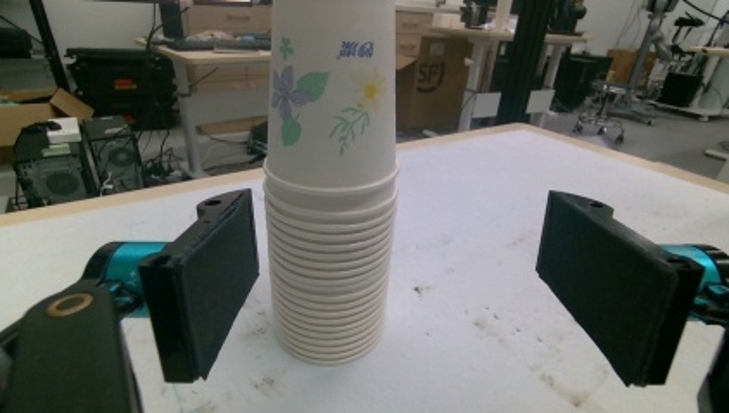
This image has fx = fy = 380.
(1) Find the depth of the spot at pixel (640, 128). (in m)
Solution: 3.32
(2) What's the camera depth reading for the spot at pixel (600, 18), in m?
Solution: 3.68
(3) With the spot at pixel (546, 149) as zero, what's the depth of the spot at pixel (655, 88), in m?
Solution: 3.45
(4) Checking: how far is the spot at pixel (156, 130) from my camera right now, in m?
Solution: 2.51
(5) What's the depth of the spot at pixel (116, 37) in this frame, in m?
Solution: 2.47
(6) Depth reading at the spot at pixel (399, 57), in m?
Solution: 2.65
